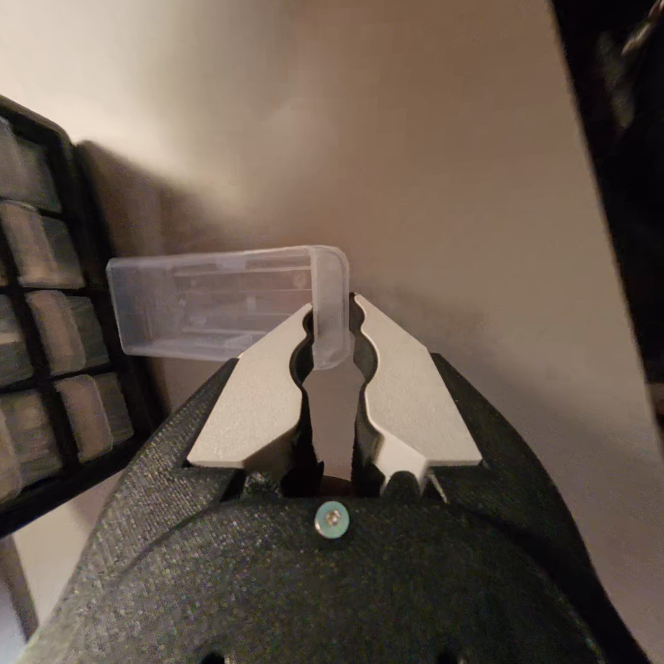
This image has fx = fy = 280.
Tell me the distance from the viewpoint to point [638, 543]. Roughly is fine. It's 161mm away.
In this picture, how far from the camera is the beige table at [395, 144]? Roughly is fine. The beige table at [395, 144] sits about 171mm away.
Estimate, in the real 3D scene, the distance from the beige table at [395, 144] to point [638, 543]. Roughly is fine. About 275mm.
